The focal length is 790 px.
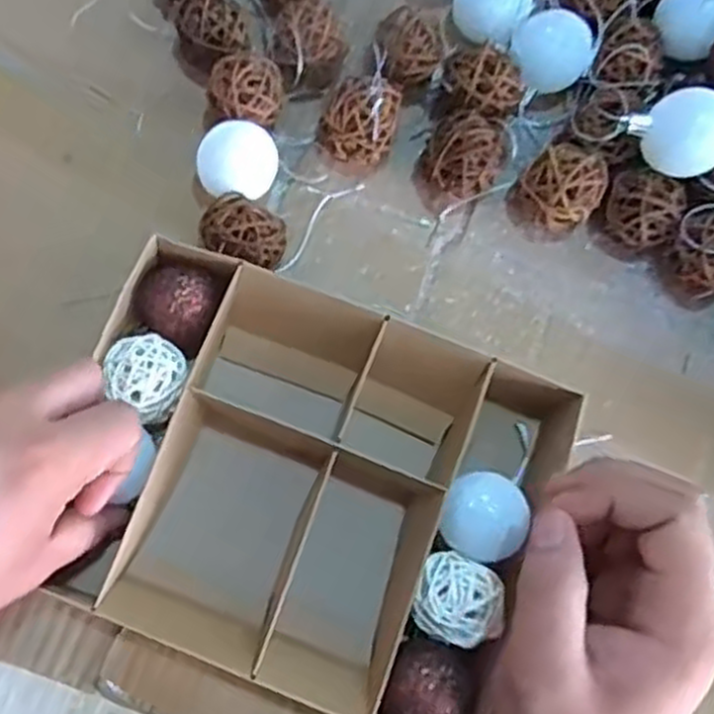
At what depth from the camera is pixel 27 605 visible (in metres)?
0.34

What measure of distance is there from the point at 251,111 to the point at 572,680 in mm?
286

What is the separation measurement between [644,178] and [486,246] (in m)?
0.08

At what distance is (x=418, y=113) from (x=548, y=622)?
0.27 metres

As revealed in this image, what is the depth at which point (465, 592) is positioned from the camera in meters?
0.33

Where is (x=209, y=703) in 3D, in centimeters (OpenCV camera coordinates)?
(-6.6, 15.5, 33.8)

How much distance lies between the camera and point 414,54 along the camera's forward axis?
1.328 feet

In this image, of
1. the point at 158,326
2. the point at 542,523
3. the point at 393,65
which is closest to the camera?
the point at 542,523

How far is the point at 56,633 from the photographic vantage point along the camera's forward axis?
13.22 inches

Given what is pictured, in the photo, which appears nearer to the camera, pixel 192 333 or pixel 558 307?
pixel 192 333

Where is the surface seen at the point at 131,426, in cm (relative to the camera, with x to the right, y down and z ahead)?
(-8.9, 2.8, 29.9)

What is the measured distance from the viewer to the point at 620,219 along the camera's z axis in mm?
409

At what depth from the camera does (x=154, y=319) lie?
34.9 cm

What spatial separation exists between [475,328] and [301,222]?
0.333 ft

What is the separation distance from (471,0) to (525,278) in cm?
14.6

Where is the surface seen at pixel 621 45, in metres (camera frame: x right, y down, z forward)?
(0.127, -0.152, 0.422)

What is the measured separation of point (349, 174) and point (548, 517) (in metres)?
0.20

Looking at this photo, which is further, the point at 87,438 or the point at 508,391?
the point at 508,391

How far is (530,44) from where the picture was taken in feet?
1.39

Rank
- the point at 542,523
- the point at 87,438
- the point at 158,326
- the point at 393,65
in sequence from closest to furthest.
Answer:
the point at 87,438 → the point at 542,523 → the point at 158,326 → the point at 393,65

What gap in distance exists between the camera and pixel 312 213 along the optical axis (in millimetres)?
402

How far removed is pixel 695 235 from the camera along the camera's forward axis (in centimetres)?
40.2

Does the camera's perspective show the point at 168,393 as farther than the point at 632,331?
No
